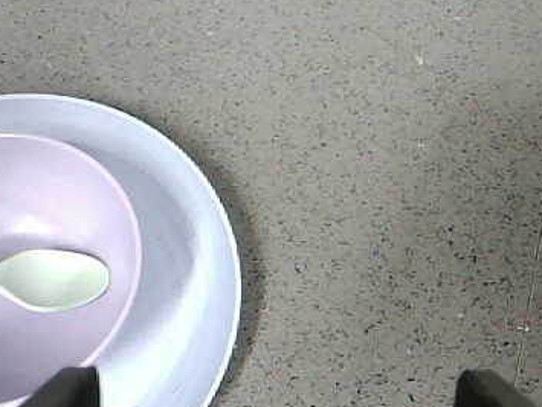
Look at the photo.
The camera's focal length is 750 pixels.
please estimate depth for the spot at (443, 267)
In centimetres, please.
=> It's about 41.1 cm away.
Find the distance between the spot at (324, 37) and the camera. In centimetres, please.
=> Somewhere near 48.4 cm.
How do the spot at (203, 31) and the spot at (301, 339) compare, which is closer to the camera?
=> I'd say the spot at (301, 339).
Please compute the straight-line distance between the spot at (525, 375) and the spot at (5, 195). In centimetres, please.
=> Roughly 28.7 cm.
Find the depth of the spot at (5, 195). In centimetres, please.
=> The spot at (5, 195) sits about 40.2 cm away.
How far are the spot at (324, 37) and the spot at (274, 156) from each other, in centimetres?
=> Approximately 9.4 cm.
Along the viewing direction, how far away is the spot at (525, 375), in centimetres?
=> Somewhere near 38.4 cm.
